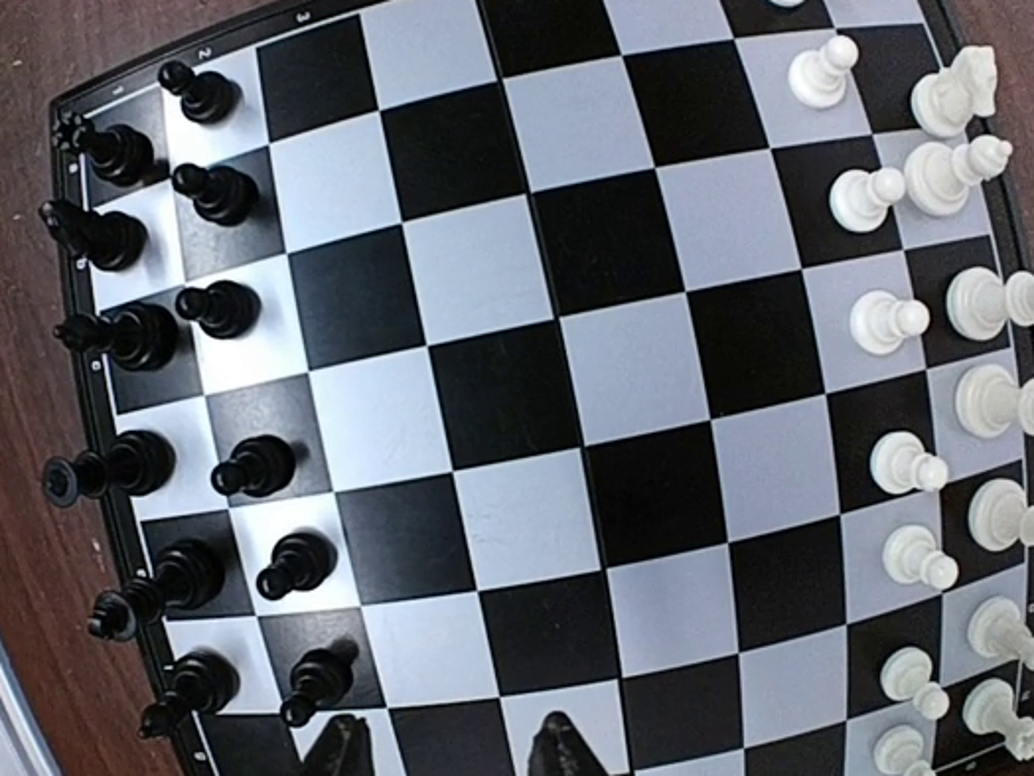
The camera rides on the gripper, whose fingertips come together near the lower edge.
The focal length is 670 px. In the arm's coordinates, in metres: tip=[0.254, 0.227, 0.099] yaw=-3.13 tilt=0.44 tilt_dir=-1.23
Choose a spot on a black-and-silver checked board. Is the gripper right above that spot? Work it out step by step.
Black-and-silver checked board: at (553, 269)
Going straight down, the gripper lands at: (490, 598)
Offset right in the picture: about 0.016 m
Offset up in the picture: about 0.081 m
Picture right, in the arm's axes = (cos(yaw), sin(yaw)) = (cos(-3.13), sin(-3.13)) = (-1.000, -0.012)
Picture up, in the arm's axes = (-sin(yaw), cos(yaw)) = (0.012, -1.000)
Move = offset right * picture right + offset up * picture up = 0.016 * (-1.000, -0.012) + 0.081 * (0.012, -1.000) = (-0.015, -0.081) m
Target = tip + move = (0.254, 0.227) + (-0.015, -0.081) = (0.239, 0.146) m
Distance to move = sqrt((-0.015)^2 + (-0.081)^2) = 0.082 m
Lined up (within 0.02 m)? 0.082 >= 0.02, so no
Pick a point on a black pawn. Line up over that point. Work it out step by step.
Black pawn: at (206, 93)
Going straight down, the gripper lands at: (490, 598)
Offset right in the picture: about -0.073 m
Offset up in the picture: about 0.134 m
Picture right, in the arm's axes = (cos(yaw), sin(yaw)) = (cos(-3.13), sin(-3.13)) = (-1.000, -0.012)
Picture up, in the arm's axes = (-sin(yaw), cos(yaw)) = (0.012, -1.000)
Move = offset right * picture right + offset up * picture up = -0.073 * (-1.000, -0.012) + 0.134 * (0.012, -1.000) = (0.075, -0.133) m
Target = tip + move = (0.254, 0.227) + (0.075, -0.133) = (0.329, 0.094) m
Distance to move = sqrt(0.075^2 + (-0.133)^2) = 0.153 m
Lined up before moving (within 0.02 m)? 0.153 >= 0.02, so no
